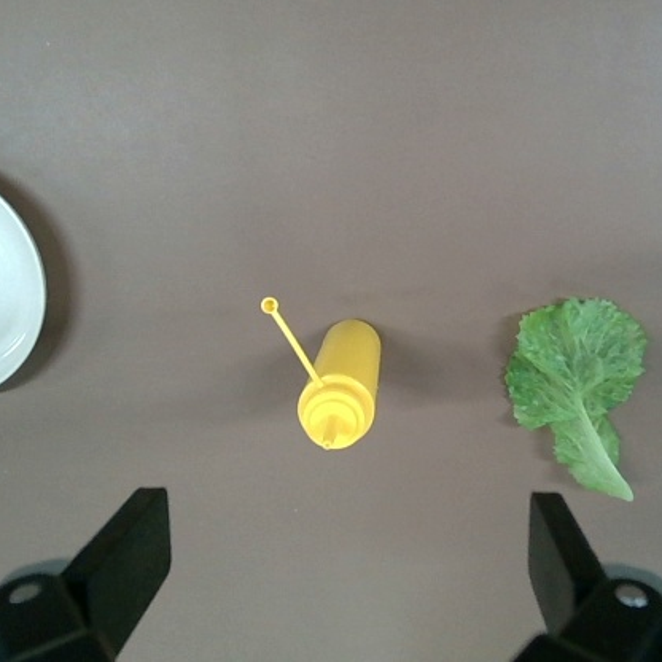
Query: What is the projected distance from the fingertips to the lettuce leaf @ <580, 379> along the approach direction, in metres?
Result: About 0.325 metres.
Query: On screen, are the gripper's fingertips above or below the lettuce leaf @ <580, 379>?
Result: Below.
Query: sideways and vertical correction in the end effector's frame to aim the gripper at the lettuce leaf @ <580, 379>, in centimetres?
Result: 16.2 centimetres to the right and 5.6 centimetres down.
